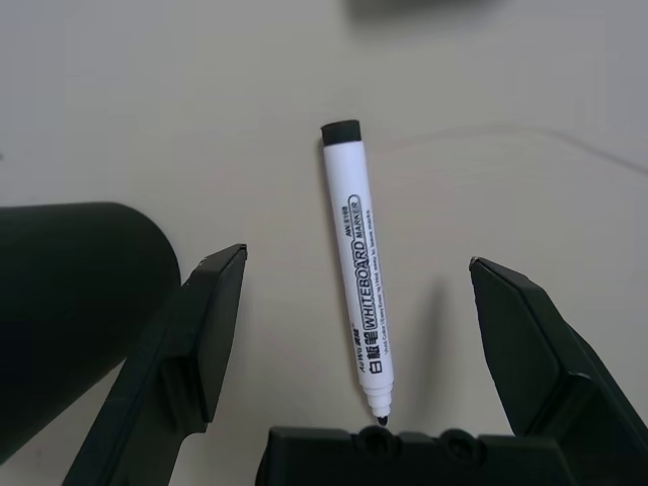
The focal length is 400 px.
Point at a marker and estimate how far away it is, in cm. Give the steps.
Pixel: (345, 161)
Endpoints: (343, 276), (380, 271)
Span in pixels = sqrt((380 - 343)^2 + (276 - 271)^2) = 37 px
Physical span ≈ 1.4 cm
Distance = focal length * physical span / span in pixels = 400 * 1.4 / 37 = 15.1 cm
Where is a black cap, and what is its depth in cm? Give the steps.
Pixel: (340, 132)
Endpoints: (322, 135), (359, 129)
Span in pixels = sqrt((359 - 322)^2 + (135 - 129)^2) = 37 px
Physical span ≈ 1.3 cm
Distance = focal length * physical span / span in pixels = 400 * 1.3 / 37 = 14.1 cm
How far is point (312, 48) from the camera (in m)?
0.15
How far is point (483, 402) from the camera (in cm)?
16.0
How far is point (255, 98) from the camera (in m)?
0.15
